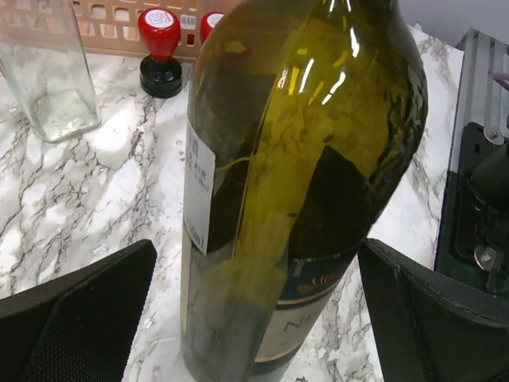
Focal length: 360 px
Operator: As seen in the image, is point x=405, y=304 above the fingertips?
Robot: No.
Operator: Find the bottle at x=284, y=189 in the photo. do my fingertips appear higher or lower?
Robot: Lower.
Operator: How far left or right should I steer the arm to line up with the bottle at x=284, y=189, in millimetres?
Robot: Right by 10 millimetres.
